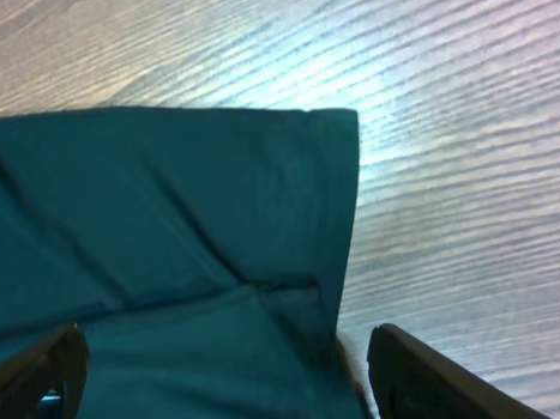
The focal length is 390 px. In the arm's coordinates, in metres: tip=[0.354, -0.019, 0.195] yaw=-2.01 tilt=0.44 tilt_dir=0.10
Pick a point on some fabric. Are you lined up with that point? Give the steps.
Fabric: pixel (146, 223)
Going straight down, the gripper lands at: (292, 234)
Gap right in the image ≈ -0.119 m
Gap up in the image ≈ 0.005 m
Image right, in the arm's axes = (cos(yaw), sin(yaw)) = (cos(-2.01), sin(-2.01)) = (-0.425, -0.905)
Image up, in the arm's axes = (-sin(yaw), cos(yaw)) = (0.905, -0.425)
Move = gap right × image right + gap up × image up = -0.119 × (-0.425, -0.905) + 0.005 × (0.905, -0.425) = (0.055, 0.106) m
Goal = tip + move = (0.354, -0.019) + (0.055, 0.106) = (0.409, 0.087) m
Distance to move = √(0.055² + 0.106²) = 0.119 m
Lined up (within 0.02 m)? 0.119 ≥ 0.02, so no
